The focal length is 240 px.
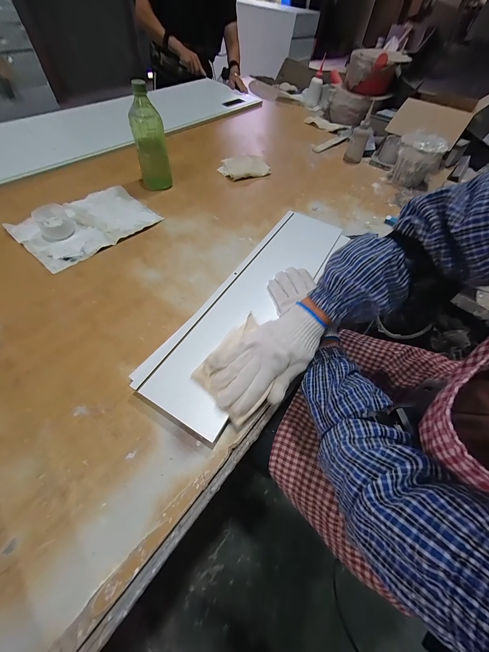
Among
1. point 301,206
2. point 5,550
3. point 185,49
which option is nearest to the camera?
point 5,550

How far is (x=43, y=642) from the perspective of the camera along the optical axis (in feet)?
0.736

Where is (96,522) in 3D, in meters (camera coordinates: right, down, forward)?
(-0.170, 0.226, 0.279)

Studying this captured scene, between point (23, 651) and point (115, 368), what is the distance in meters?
0.282

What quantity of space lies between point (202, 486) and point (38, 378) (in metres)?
0.293

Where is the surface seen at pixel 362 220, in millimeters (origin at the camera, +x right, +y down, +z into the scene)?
(329, -296, 678)

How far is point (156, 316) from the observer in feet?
1.468

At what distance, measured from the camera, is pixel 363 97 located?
1004 mm

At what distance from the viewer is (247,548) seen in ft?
2.960

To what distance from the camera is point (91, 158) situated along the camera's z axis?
70.9cm

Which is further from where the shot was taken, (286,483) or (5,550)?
(286,483)

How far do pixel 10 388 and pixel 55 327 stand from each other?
110 mm

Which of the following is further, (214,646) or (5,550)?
(214,646)

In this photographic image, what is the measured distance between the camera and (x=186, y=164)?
2.551 feet

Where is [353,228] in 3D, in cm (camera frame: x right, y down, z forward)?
(29.0, -25.7, 64.3)

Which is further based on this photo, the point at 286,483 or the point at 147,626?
the point at 147,626

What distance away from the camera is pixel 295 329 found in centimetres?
34.0

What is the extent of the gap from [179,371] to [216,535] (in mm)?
894

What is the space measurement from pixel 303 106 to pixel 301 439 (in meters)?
1.497

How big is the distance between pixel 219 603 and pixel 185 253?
1.152 metres

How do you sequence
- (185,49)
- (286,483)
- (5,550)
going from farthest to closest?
(185,49) > (286,483) > (5,550)

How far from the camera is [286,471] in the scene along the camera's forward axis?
38.2 centimetres

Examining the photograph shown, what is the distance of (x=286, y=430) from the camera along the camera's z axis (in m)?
0.407
